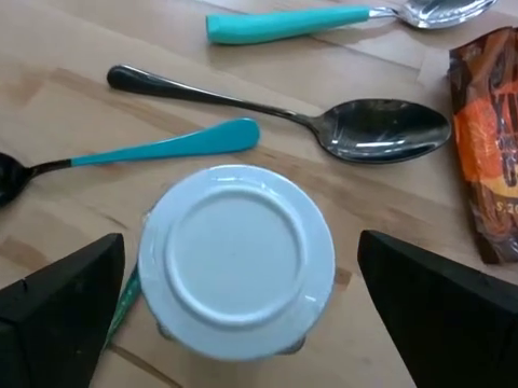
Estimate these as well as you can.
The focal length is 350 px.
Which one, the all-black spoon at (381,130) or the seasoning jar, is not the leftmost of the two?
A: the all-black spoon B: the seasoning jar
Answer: A
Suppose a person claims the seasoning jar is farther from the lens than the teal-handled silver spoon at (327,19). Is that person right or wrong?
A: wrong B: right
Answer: A
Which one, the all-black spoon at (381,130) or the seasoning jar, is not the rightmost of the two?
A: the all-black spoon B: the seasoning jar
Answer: B
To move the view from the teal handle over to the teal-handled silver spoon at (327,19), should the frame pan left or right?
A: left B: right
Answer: B
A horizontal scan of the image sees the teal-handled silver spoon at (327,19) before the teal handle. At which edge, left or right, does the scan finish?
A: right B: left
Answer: B
